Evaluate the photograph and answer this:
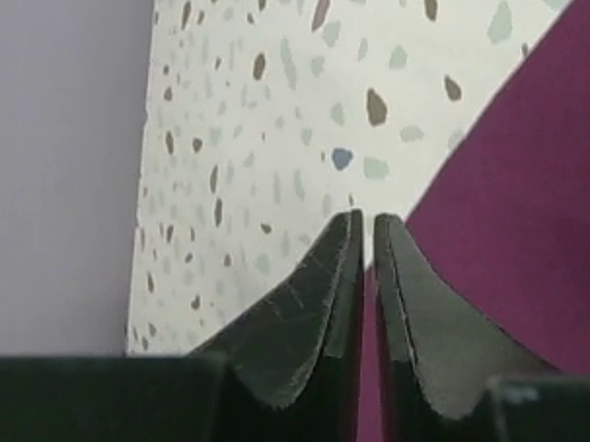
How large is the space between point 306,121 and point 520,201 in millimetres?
241

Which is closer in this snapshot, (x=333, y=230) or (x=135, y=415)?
(x=135, y=415)

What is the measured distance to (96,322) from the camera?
813 mm

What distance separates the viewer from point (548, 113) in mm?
162

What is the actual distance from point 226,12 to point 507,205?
14.04 inches

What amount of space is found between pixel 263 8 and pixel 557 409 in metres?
0.436

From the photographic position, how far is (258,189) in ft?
1.528

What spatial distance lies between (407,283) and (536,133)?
3.11 inches

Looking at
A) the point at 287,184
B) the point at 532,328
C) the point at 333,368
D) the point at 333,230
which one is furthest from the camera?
the point at 287,184

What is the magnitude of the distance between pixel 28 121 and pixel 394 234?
646 mm

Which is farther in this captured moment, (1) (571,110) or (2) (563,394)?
(1) (571,110)

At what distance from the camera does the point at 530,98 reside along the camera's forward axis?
0.549 ft

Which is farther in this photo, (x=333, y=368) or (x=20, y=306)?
(x=20, y=306)

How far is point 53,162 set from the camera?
0.735 meters

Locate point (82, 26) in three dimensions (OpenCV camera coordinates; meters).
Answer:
(-0.191, -0.177, 0.700)

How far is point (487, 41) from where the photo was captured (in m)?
0.275

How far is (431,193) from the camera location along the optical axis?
212 millimetres

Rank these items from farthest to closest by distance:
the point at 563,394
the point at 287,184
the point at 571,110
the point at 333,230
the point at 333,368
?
1. the point at 287,184
2. the point at 571,110
3. the point at 333,230
4. the point at 333,368
5. the point at 563,394

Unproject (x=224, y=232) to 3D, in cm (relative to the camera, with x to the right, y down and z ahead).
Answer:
(-4.5, 0.7, 51.4)

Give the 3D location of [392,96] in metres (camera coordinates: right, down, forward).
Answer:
(0.043, -0.055, 0.334)

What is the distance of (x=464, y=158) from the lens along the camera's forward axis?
195 mm

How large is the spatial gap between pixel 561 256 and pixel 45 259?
671 millimetres

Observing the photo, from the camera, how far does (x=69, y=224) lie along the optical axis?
76.3 cm
